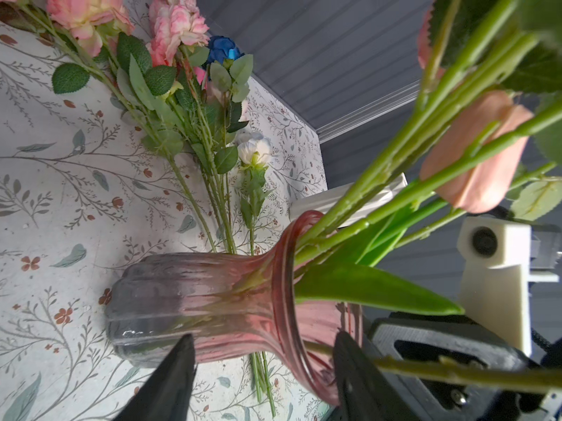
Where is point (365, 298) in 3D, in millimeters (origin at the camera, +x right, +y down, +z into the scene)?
(40, 39, 115)

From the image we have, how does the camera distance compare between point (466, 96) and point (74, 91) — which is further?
point (74, 91)

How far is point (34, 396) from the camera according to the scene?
168mm

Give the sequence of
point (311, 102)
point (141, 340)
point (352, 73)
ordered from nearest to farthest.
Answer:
point (141, 340)
point (352, 73)
point (311, 102)

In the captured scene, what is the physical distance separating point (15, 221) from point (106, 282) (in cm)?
8.6

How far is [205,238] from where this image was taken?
1.118 feet

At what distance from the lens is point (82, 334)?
0.200 meters

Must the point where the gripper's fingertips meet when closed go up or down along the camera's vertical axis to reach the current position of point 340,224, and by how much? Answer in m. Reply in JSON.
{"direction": "up", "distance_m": 0.045}

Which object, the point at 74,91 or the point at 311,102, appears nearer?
the point at 74,91

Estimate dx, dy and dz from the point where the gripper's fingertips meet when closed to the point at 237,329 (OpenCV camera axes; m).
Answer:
(-0.020, 0.019, 0.054)

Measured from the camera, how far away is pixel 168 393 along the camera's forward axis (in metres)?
0.065

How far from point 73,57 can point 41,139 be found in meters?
0.090

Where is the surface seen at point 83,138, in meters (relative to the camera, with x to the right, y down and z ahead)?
(-0.210, -0.071, 0.235)

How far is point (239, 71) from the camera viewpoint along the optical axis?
0.377m

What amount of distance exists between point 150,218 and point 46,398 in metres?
0.169

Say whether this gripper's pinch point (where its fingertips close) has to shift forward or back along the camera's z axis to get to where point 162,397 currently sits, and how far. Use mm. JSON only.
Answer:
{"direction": "back", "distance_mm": 32}

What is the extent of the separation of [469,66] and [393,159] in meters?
0.033

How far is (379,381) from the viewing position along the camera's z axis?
0.230ft

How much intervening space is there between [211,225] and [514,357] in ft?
1.069

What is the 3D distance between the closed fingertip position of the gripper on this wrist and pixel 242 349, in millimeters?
76

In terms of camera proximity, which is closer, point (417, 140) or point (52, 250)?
point (417, 140)

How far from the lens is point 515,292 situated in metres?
0.172

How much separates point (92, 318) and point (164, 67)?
0.261m

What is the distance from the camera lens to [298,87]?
0.690 meters

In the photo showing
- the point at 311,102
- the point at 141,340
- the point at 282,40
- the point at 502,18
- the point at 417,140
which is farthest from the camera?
the point at 311,102

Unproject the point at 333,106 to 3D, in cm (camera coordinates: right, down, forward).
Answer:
(16.9, -31.9, 79.3)

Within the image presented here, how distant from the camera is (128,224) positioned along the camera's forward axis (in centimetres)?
25.3
